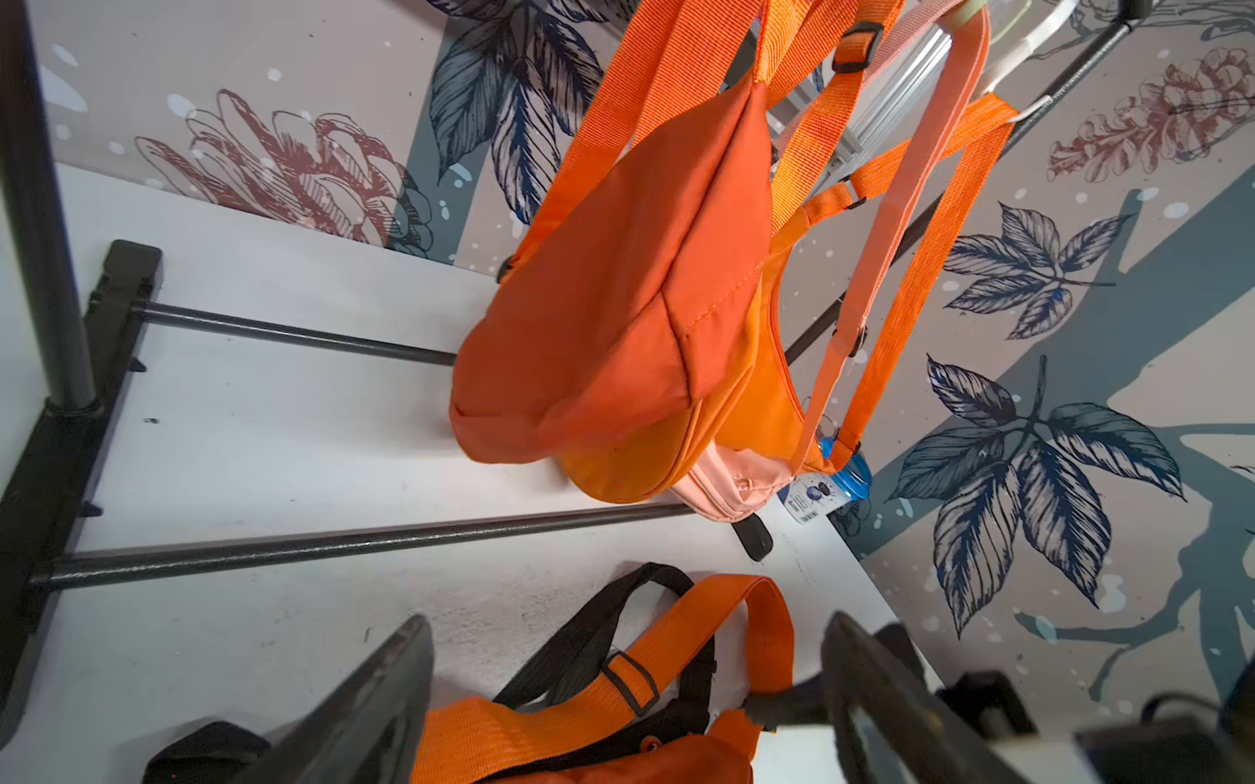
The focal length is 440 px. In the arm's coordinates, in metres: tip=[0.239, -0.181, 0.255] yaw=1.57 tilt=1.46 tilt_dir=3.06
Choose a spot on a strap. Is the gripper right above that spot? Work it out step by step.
Strap: pixel (481, 739)
Spot straight below the gripper: below the image
Error right in the image: about 0.035 m
Error up in the image: about 0.042 m
Image right, in the arm's axes = (cos(yaw), sin(yaw)) = (cos(1.57), sin(1.57)) = (0.001, 1.000)
Image up, in the arm's axes = (-sin(yaw), cos(yaw)) = (-1.000, 0.001)
Move = error right * image right + error up * image up = 0.035 * (0.001, 1.000) + 0.042 * (-1.000, 0.001) = (-0.042, 0.035) m
Goal = tip + move = (0.239, -0.181) + (-0.042, 0.035) = (0.197, -0.146) m
Distance to move = sqrt((-0.042)^2 + 0.035^2) = 0.055 m
Lined up (within 0.02 m)? 0.055 >= 0.02, so no
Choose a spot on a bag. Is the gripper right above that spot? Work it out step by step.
Bag: pixel (582, 739)
Spot straight below the gripper: below the image
Error right in the image: about 0.106 m
Error up in the image: about 0.060 m
Image right, in the arm's axes = (cos(yaw), sin(yaw)) = (cos(1.57), sin(1.57)) = (0.001, 1.000)
Image up, in the arm's axes = (-sin(yaw), cos(yaw)) = (-1.000, 0.001)
Move = error right * image right + error up * image up = 0.106 * (0.001, 1.000) + 0.060 * (-1.000, 0.001) = (-0.060, 0.106) m
Goal = tip + move = (0.239, -0.181) + (-0.060, 0.106) = (0.179, -0.075) m
Distance to move = sqrt((-0.060)^2 + 0.106^2) = 0.122 m
Lined up (within 0.02 m)? 0.122 >= 0.02, so no
